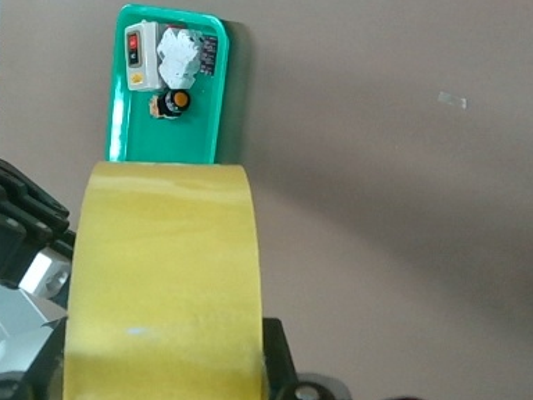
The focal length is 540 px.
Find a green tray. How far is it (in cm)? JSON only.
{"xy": [185, 139], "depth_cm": 79.1}
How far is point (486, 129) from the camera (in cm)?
49.3
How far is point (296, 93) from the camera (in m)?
0.654
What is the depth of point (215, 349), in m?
0.131
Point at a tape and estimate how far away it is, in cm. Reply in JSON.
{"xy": [164, 365], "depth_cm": 13.0}
